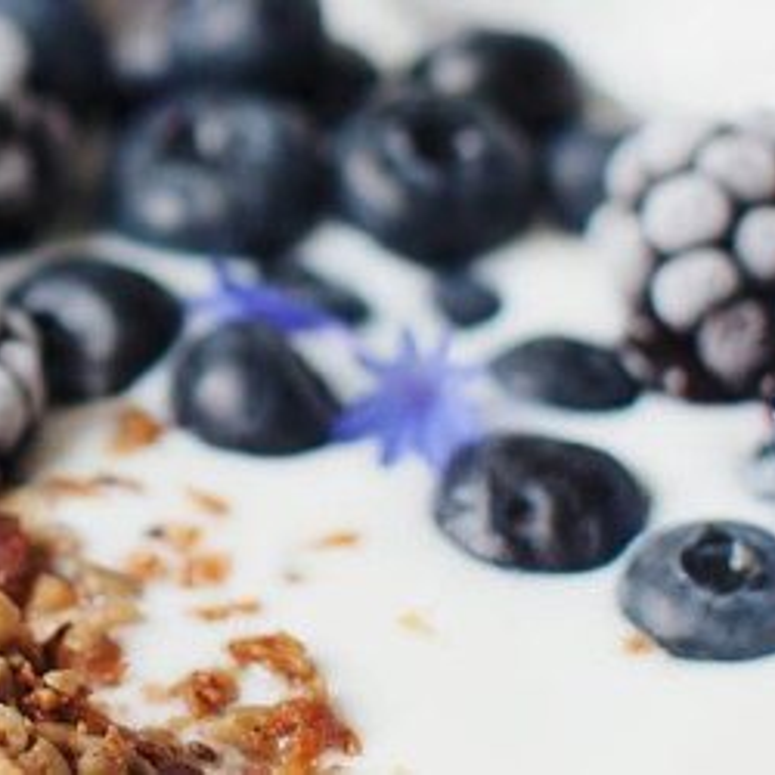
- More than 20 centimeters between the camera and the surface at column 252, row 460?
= yes
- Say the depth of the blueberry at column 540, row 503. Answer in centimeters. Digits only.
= 26.0
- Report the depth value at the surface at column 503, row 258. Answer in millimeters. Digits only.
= 290
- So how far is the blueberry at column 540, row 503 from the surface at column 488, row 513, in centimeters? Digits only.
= 0.3
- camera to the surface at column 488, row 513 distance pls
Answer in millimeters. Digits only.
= 261
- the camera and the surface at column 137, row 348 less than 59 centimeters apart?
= yes
